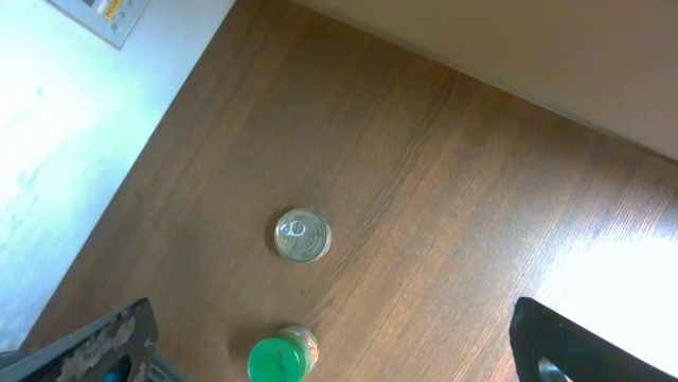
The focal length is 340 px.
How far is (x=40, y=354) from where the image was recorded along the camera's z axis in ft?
0.213

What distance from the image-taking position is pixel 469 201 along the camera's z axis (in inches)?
18.30

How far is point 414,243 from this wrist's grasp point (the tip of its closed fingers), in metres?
0.393

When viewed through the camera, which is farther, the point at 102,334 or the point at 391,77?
the point at 391,77

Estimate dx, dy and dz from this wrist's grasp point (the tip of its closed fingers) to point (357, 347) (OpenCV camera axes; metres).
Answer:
(0.029, 0.178, 0.368)

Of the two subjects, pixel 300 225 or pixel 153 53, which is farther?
pixel 153 53

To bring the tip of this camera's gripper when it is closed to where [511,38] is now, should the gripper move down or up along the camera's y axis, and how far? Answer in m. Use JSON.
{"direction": "up", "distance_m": 0.210}

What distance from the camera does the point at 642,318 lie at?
40.0cm

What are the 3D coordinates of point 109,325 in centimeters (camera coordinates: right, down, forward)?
(-5.1, 3.0, 7.7)

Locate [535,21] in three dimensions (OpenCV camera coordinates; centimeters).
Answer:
(20.9, -17.6, 35.7)

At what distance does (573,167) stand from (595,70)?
128 mm

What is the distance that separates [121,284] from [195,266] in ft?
0.461

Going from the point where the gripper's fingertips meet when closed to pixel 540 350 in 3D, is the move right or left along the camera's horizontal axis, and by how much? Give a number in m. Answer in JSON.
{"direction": "right", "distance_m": 0.049}

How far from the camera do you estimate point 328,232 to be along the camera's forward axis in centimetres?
47.5

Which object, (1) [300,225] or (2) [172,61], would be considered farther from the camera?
(2) [172,61]

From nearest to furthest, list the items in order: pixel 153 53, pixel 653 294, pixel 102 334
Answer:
pixel 102 334
pixel 653 294
pixel 153 53

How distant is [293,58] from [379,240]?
1.066 feet

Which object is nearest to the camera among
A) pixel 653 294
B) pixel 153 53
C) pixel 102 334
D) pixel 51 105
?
pixel 102 334

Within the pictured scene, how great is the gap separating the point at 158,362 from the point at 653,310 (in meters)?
0.660

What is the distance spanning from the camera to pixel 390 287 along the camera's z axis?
1.534 ft

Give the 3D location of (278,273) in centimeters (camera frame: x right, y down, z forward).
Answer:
(-8.5, 12.3, 50.5)

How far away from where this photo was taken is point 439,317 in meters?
0.447

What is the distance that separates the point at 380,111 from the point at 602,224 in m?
0.323

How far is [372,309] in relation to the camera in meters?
0.467

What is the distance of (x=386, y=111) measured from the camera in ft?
1.685

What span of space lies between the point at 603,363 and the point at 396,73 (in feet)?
1.654

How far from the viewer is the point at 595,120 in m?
0.436
